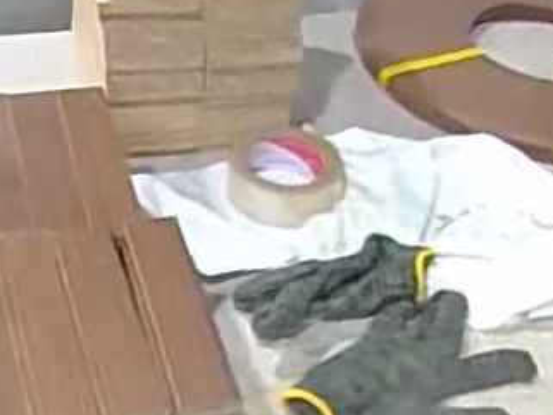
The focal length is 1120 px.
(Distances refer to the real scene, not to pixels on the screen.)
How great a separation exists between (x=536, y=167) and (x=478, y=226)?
4.19 inches

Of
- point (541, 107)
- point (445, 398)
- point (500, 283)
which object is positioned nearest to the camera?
point (445, 398)

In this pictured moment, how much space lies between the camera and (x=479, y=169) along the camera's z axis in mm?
1082

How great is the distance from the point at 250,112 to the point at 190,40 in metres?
0.10

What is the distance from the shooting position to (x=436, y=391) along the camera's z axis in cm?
89.1

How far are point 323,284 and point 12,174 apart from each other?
0.28m

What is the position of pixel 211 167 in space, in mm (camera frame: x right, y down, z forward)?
(-63, -38, 1079)

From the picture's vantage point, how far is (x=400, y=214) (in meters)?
1.05

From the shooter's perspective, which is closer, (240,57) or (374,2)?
(240,57)

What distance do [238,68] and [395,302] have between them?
0.882 feet

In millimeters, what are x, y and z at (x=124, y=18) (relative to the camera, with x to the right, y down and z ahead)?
(-135, -169, 989)

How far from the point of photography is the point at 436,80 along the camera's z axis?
128.7cm

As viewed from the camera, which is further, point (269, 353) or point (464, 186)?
point (464, 186)

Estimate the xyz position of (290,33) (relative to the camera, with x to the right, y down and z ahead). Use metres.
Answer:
(0.013, -0.161, 1.035)

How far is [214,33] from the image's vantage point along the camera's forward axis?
1.02 meters

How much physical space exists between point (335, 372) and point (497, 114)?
0.52 m

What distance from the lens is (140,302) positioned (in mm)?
769

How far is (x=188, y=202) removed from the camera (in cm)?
102.8

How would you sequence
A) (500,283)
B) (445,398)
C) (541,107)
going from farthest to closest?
(541,107)
(500,283)
(445,398)

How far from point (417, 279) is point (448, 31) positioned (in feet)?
1.59

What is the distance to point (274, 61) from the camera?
1049 mm

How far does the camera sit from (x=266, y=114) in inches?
42.75

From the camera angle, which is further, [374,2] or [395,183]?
[374,2]
